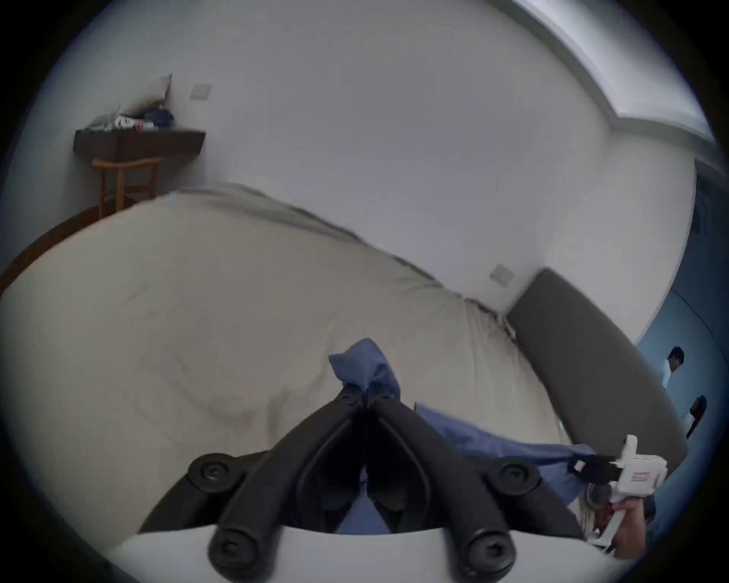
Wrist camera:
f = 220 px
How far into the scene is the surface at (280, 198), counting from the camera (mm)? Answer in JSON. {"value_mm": 1014}
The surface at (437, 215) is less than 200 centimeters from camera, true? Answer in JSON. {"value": true}
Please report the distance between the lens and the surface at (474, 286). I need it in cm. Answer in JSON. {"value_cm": 124.2}
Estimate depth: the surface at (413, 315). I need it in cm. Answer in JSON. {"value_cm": 73.7}
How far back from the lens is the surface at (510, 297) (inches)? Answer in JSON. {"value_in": 50.0}
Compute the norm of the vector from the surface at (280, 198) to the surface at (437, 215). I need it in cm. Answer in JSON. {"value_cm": 82.7}
